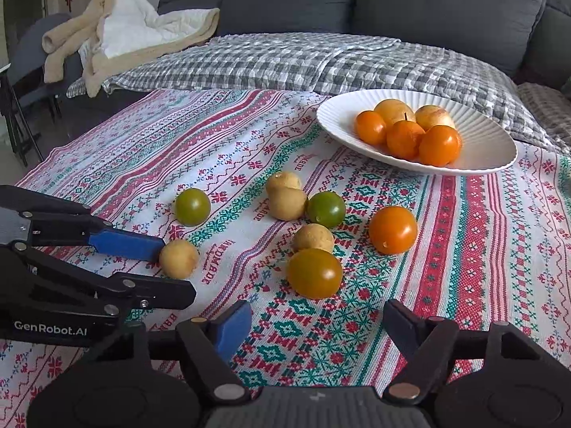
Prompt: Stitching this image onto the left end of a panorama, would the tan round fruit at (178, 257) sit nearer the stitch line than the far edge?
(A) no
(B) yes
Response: (A)

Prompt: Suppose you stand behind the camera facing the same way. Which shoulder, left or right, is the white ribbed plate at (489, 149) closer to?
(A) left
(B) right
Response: (B)

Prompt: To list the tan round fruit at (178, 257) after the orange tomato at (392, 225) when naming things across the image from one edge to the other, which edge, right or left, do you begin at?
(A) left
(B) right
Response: (B)

